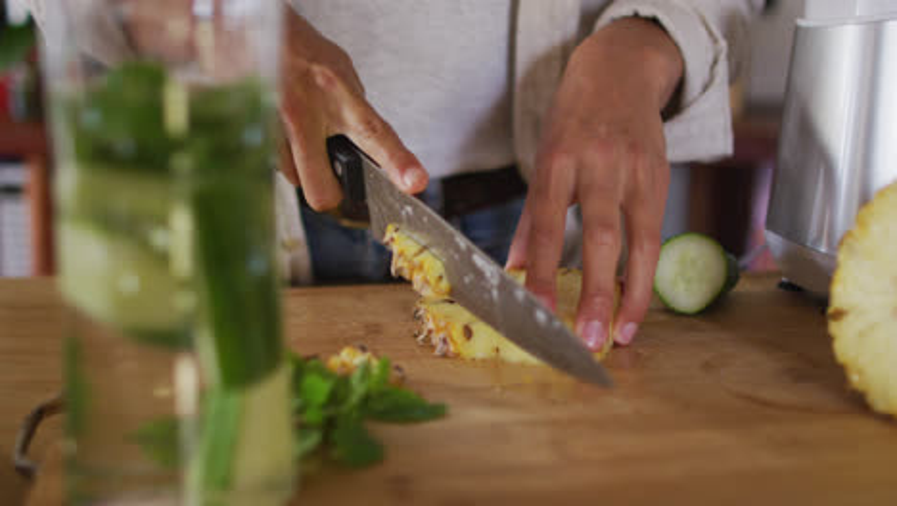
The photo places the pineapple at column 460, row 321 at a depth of 70 centimetres.
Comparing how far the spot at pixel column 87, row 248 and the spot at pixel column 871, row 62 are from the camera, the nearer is the spot at pixel column 87, row 248.
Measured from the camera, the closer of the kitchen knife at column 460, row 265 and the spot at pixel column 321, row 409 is the spot at pixel column 321, row 409.
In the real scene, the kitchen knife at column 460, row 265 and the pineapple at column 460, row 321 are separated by 3 centimetres, point to point.
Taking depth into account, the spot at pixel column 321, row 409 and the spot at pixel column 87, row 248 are 15 centimetres apart.
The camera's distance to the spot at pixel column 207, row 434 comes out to 50 centimetres.
